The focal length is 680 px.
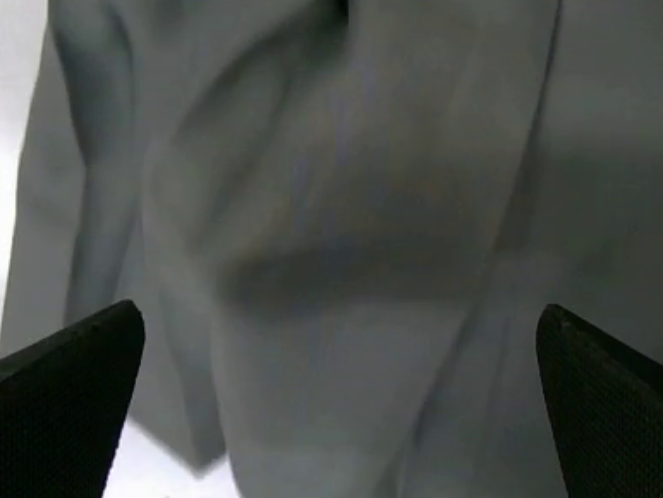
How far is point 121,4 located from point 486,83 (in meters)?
0.106

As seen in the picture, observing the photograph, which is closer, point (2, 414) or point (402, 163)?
point (2, 414)

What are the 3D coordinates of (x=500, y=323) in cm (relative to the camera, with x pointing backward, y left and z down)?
(-19.5, -4.9, 2.2)

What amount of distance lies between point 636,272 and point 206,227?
11.7 centimetres

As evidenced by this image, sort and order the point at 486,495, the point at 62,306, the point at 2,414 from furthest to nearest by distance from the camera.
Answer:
1. the point at 62,306
2. the point at 486,495
3. the point at 2,414

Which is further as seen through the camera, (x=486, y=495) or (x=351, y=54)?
(x=486, y=495)

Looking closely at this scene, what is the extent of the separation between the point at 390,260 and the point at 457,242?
0.018 meters

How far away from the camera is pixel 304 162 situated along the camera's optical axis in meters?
0.174

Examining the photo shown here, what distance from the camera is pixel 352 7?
0.170 m

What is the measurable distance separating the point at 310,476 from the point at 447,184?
94 mm

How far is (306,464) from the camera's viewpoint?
7.82 inches

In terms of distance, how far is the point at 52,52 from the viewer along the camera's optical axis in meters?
0.219

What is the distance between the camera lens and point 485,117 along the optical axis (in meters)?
0.175

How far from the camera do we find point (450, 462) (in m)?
0.199

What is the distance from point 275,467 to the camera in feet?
0.663

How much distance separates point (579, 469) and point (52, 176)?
21.7cm

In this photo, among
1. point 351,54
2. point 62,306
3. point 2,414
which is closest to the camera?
point 2,414

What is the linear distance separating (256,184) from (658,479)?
0.121m

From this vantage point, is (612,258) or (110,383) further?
(612,258)

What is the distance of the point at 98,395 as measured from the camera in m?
0.128

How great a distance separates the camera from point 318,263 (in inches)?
7.13

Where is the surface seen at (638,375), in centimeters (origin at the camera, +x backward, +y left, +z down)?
(-9.8, -4.6, 1.9)

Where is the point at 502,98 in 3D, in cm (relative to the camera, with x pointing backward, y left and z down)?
(-17.5, -4.5, -4.0)
